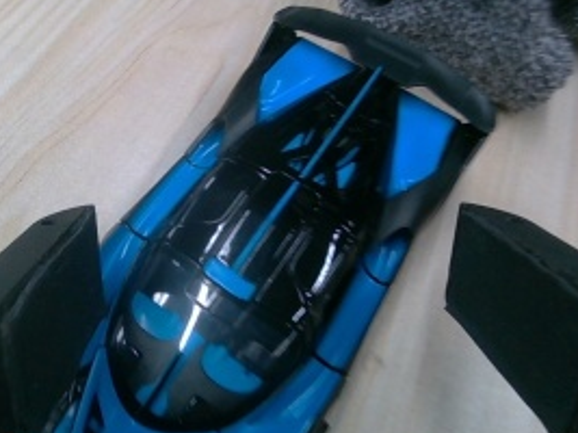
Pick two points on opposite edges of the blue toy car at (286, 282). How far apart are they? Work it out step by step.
Physical size ~ 6.1 cm
Edges: (141, 202), (366, 327)
Size in the image = sqrt((366 - 141)**2 + (327 - 202)**2) = 257 px
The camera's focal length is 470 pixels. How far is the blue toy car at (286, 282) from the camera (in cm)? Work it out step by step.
Distance from the camera = focal length * physical size / size in the image = 470 * 6.1 / 257 = 11.2 cm
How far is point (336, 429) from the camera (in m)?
0.117
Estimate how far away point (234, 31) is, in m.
0.178
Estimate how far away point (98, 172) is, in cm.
14.7
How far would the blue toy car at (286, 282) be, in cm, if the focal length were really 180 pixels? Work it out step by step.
Distance from the camera = focal length * physical size / size in the image = 180 * 6.1 / 257 = 4.3 cm
